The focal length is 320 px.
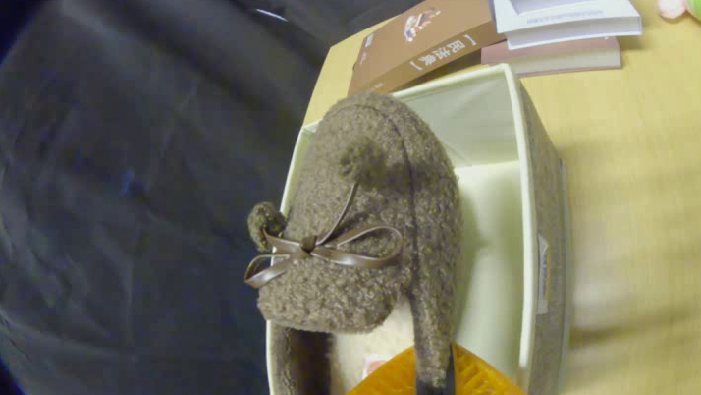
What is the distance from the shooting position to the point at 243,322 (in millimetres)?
656

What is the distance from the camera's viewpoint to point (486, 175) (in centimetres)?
30.2

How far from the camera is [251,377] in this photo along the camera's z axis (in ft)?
2.061

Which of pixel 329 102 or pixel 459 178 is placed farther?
pixel 329 102

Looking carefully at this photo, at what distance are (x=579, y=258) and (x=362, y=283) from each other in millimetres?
229

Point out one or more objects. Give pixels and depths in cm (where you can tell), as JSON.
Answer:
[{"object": "open storage box", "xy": [543, 253]}, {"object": "brown fuzzy shoe", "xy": [364, 233], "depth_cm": 12.8}, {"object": "brown book", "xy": [422, 35], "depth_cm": 39.6}]

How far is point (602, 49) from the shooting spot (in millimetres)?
237

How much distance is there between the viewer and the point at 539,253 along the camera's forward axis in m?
0.125

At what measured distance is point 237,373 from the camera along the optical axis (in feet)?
1.994

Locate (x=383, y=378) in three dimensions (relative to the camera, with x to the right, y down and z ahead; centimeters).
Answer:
(0.8, 7.9, 10.5)

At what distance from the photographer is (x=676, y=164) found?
18.2 centimetres

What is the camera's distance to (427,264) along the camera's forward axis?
0.122m

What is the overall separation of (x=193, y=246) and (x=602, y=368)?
2.332 feet

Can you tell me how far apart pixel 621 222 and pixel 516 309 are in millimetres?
136

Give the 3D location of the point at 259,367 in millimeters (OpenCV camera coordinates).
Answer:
(-247, 444, 648)

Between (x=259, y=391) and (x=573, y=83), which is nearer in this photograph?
(x=573, y=83)

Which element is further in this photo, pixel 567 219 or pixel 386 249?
pixel 567 219

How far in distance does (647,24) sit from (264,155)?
2.599 feet
